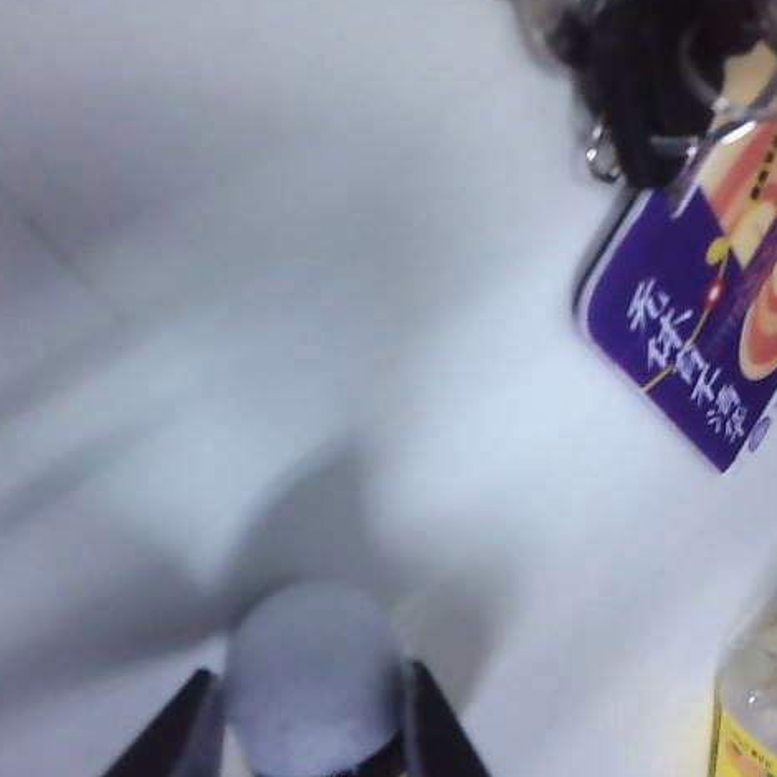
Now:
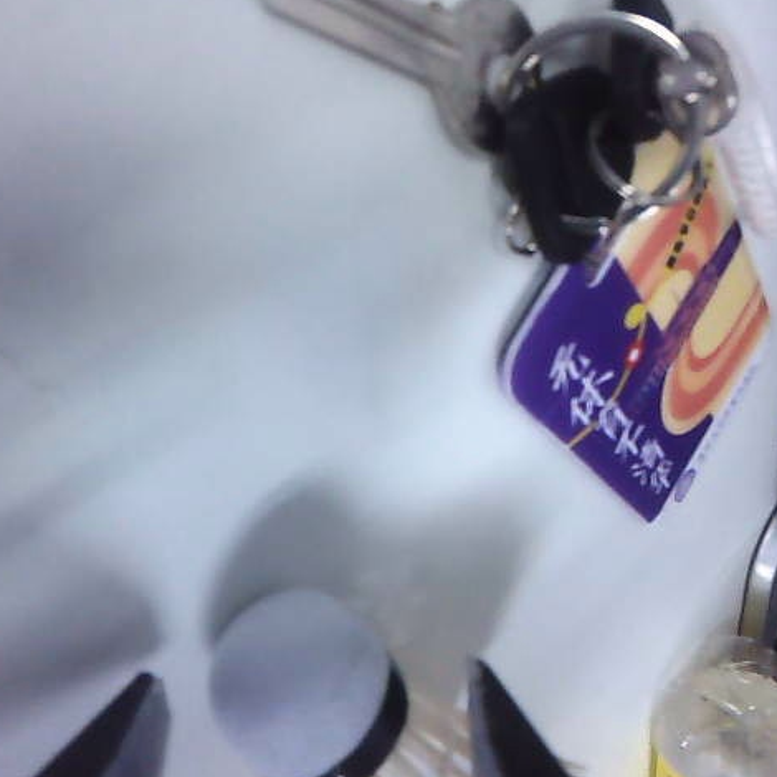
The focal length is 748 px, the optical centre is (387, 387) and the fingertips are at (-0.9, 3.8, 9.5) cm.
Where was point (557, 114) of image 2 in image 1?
[647, 25]
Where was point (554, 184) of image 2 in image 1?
[642, 100]
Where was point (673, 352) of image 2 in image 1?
[753, 292]
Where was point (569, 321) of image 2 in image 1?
[649, 255]
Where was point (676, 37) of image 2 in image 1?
out of view
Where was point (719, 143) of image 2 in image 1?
out of view
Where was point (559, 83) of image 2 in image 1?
out of view
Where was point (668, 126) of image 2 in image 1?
[764, 36]
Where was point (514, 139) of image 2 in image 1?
[601, 52]
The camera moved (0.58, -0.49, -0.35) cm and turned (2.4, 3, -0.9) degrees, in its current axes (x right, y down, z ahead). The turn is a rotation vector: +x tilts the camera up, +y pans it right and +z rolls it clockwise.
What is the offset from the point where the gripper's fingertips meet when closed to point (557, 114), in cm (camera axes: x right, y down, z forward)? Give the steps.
In image 1: (647, 25)
Lens distortion: small
Corrected for the turn = (647, 25) rotated by (-2.4, -3, 0.9) degrees = (605, 72)
Disparity in x = 605 − 557 = 48 px
Pixels from centre = 605 − 387 = 218 px
Depth = (focal length × move right − pixels from centre × move ahead) / disparity = (748 × 0.58 − 218 × (-0.35)) / 48 = (433.84 − (-76.3)) / 48 = 510.14 / 48 = 10.6 cm
Right of the camera = (x − centre x) × depth / focal length = (557 − 387) × 10.6 / 748 = 2.4 cm
Down from the camera = (y − centre y) × depth / focal length = (114 − 387) × 10.6 / 748 = -3.9 cm
From the fingertips = (right, down, depth) − fingertips = (2.4, -3.9, 10.6) − (-0.9, 3.8, 9.5) = (3.3, -7.7, 1.1) cm
Between the fingers? no
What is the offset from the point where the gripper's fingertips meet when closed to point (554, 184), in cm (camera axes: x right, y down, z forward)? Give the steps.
In image 1: (642, 100)
Lens distortion: small
Corrected for the turn = (642, 100) rotated by (-2.4, -3, 0.9) degrees = (600, 143)
Disparity in x = 600 − 554 = 46 px
Pixels from centre = 600 − 387 = 213 px
Depth = (focal length × move right − pixels from centre × move ahead) / disparity = (748 × 0.58 − 213 × (-0.35)) / 46 = (433.84 − (-74.55)) / 46 = 508.39 / 46 = 11.1 cm
Right of the camera = (x − centre x) × depth / focal length = (554 − 387) × 11.1 / 748 = 2.5 cm
Down from the camera = (y − centre y) × depth / focal length = (184 − 387) × 11.1 / 748 = -3.0 cm
From the fingertips = (right, down, depth) − fingertips = (2.5, -3.0, 11.1) − (-0.9, 3.8, 9.5) = (3.4, -6.8, 1.6) cm
Between the fingers? no
